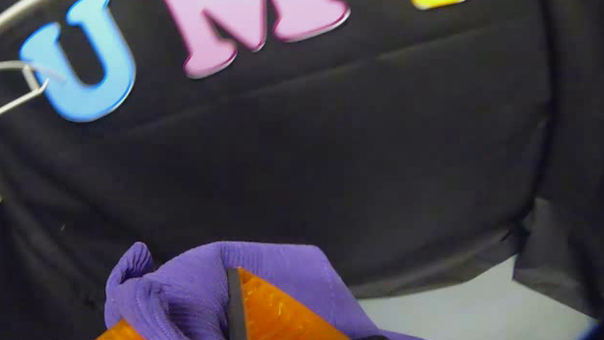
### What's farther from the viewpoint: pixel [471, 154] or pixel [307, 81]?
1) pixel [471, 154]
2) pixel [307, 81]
1

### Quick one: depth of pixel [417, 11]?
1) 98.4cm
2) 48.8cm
2

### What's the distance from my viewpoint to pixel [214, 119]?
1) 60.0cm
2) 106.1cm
1

